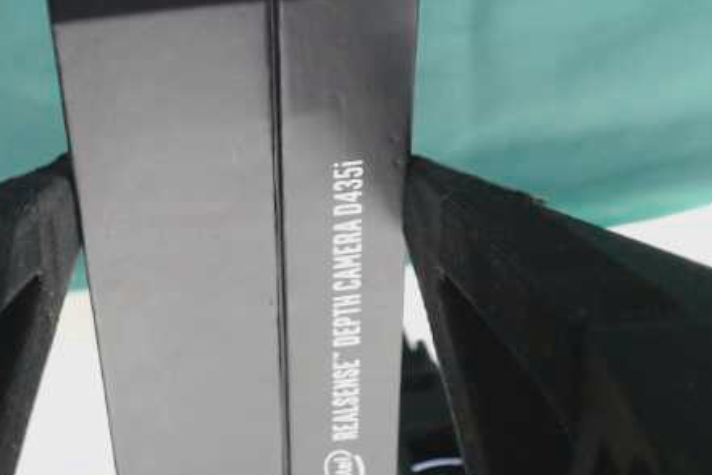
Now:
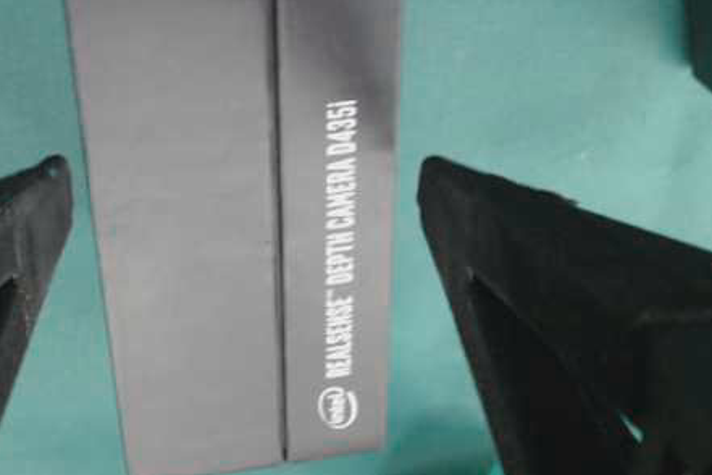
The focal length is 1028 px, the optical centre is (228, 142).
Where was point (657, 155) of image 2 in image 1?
[451, 23]
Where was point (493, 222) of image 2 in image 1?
on the gripper
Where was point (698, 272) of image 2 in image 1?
on the gripper
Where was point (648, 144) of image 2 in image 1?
[443, 15]
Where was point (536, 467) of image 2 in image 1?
on the gripper
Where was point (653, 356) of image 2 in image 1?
on the gripper
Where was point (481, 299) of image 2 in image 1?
on the gripper
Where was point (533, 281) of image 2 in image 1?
on the gripper
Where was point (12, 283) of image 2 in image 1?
on the gripper
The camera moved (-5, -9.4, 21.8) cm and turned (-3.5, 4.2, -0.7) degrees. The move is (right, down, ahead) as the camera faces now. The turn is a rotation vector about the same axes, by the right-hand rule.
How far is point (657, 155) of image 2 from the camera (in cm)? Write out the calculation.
Same point in image 1: (451, 23)
Lens distortion: small
Corrected for the turn = (451, 23) rotated by (3.5, -4.2, 0.7) degrees = (377, -37)
Shift in x = 377 - 657 = -280 px
Pixels from centre = 377 - 228 = 149 px
Depth = (focal length * move right - pixels from centre * move ahead) / shift = (1028 * (-5) - 149 * 21.8) / (-280) = (-5140 - 3248.2) / (-280) = -8388.2 / (-280) = 30.0 cm
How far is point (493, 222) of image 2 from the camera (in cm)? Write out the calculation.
Same point in image 1: it moves with the camera, so can't triangulate
Depth by eye ~ 12.6 cm
